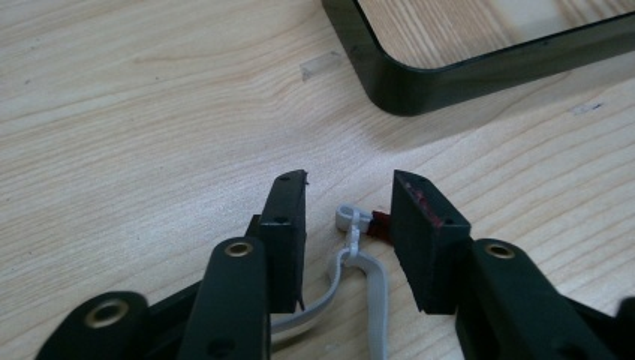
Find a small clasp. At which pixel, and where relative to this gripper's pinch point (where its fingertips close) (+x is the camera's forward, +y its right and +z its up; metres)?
(349,219), offset (0.003, 0.002, -0.007)

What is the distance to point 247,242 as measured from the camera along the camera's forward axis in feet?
0.237

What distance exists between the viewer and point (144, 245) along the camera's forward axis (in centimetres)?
12.2

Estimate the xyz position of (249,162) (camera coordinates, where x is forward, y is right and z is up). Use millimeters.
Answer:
(136, -29, 7)

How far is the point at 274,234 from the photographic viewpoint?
0.074 meters

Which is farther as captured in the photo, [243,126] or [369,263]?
[243,126]

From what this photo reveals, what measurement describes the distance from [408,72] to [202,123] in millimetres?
88

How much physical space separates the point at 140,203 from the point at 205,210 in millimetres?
27

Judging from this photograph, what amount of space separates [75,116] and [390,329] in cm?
15.8

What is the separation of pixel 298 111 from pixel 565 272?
0.406 feet

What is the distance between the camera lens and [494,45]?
0.153 metres

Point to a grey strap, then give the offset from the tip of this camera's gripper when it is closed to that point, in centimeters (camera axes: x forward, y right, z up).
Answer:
[370, 288], offset (0.2, 0.9, -3.1)

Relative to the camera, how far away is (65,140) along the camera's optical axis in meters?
0.138

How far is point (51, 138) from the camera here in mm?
138

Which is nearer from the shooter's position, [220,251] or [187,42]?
[220,251]

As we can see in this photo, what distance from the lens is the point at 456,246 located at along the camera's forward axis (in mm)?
73

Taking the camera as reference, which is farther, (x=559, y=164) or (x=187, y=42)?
(x=187, y=42)

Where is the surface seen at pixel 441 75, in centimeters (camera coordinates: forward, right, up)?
(12.1, 4.6, 3.9)

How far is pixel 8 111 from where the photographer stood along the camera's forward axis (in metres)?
0.143
